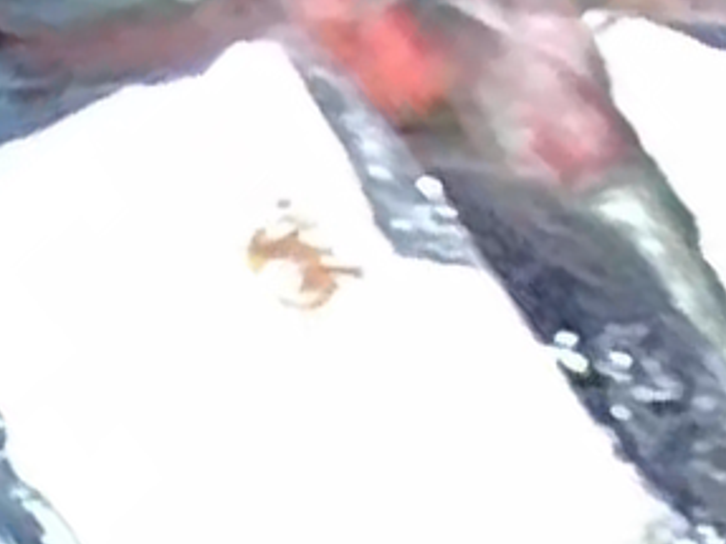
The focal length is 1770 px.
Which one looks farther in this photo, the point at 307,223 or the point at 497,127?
the point at 497,127

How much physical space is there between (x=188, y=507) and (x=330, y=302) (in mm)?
98

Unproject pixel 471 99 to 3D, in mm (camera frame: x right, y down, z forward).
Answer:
(53, -84, 873)

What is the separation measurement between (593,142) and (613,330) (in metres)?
0.146

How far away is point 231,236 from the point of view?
68.7 cm

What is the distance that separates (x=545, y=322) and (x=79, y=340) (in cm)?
20.0

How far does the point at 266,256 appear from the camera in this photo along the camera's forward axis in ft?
2.252

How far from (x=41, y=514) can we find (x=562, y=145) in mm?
345

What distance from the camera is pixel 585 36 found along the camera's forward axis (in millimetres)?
885

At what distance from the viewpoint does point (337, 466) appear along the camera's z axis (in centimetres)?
66.1

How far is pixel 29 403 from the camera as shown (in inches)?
25.81

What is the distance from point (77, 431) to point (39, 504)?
0.031 meters

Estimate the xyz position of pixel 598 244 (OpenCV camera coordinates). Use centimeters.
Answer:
(10.8, -1.3, 81.2)

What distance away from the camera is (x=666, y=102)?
89.0 centimetres

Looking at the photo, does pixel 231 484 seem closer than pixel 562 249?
Yes

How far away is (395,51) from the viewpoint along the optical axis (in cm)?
87.1

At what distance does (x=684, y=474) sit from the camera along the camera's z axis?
0.718 metres

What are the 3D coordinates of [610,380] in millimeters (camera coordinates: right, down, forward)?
(105, 46, 741)

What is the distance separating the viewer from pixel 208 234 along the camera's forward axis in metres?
0.685

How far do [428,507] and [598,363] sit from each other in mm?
124

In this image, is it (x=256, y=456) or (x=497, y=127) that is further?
(x=497, y=127)
